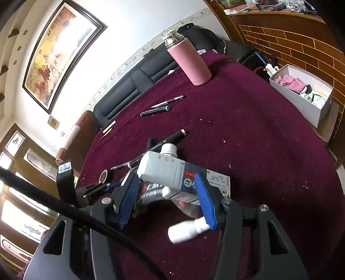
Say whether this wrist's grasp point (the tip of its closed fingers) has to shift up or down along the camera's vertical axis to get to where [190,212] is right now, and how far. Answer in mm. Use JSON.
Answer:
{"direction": "down", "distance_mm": 53}

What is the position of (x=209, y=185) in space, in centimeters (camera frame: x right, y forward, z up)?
(3.4, 9.5, -3.5)

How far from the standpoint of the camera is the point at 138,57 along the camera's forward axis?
4.560 feet

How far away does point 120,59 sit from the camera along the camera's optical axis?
1.378 m

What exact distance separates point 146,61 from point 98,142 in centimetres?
112.5

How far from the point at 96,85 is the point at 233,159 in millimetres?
1963

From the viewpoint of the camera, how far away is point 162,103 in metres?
0.432

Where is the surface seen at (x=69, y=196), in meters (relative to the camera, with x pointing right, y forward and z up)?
(-0.174, 0.176, -0.099)

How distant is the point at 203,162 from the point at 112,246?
185 millimetres

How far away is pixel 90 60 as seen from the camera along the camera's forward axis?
4.267ft

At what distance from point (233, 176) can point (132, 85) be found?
1.543 meters

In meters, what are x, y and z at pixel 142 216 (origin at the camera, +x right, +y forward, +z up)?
(-0.044, 0.214, -0.137)

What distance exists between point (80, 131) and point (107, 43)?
3.926ft

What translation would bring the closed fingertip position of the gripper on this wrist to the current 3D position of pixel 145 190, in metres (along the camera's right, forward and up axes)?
(-0.035, 0.071, -0.043)

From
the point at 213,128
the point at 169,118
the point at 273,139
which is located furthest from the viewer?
the point at 169,118

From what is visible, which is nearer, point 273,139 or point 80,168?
point 273,139

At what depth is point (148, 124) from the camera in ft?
1.376

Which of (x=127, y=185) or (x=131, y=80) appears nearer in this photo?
(x=127, y=185)

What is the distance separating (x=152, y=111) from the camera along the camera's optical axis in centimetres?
43.1

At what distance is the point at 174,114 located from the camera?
1.160 ft

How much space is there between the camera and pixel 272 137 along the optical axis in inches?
5.85

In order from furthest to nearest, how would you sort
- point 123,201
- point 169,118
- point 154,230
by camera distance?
point 169,118 > point 154,230 > point 123,201

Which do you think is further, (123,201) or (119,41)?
(119,41)

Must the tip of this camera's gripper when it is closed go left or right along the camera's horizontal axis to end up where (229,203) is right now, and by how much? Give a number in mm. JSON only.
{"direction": "right", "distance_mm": 40}

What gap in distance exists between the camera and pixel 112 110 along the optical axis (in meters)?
1.620

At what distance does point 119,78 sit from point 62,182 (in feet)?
5.673

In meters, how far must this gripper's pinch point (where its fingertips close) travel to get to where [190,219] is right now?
0.082
